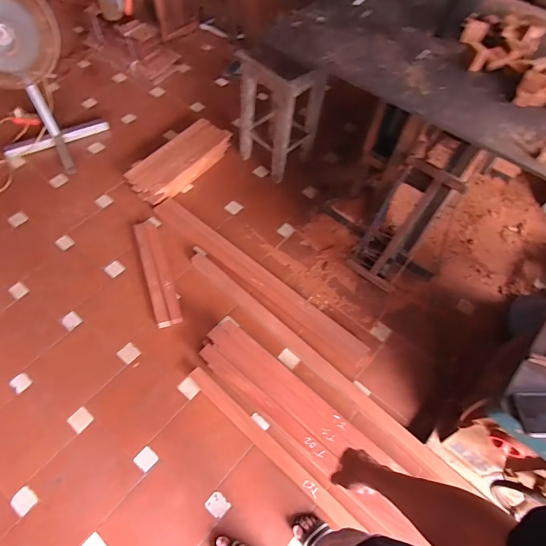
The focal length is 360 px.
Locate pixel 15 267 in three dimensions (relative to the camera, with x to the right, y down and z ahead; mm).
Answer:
(-1222, -23, 1661)

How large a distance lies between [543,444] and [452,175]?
99.8cm

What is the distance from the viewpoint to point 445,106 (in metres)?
1.115

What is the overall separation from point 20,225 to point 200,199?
0.936 metres

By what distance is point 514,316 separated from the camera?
1.660 m

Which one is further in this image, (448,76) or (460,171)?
(460,171)

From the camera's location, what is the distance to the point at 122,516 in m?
1.160

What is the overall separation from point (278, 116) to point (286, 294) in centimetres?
84.4

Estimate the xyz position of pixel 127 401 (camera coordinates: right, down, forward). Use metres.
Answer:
(-0.572, 0.504, 1.348)

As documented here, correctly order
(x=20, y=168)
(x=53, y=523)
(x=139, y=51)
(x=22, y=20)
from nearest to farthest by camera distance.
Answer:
(x=53, y=523)
(x=22, y=20)
(x=20, y=168)
(x=139, y=51)

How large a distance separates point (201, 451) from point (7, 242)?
140.3 cm

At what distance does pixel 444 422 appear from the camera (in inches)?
53.38

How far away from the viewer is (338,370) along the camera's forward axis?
1496 mm

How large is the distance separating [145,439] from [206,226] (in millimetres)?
1046

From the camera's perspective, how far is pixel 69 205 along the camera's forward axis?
192.0 centimetres

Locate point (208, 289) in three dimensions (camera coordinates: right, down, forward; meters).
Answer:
(-0.300, 0.083, 1.657)

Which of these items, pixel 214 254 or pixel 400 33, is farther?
pixel 214 254

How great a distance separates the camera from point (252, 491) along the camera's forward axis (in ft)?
4.100

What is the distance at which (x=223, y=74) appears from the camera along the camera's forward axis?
2.522m

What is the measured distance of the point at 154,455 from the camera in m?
1.273

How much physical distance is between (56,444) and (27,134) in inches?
70.42

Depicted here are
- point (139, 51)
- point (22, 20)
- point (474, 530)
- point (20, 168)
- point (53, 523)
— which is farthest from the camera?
point (139, 51)
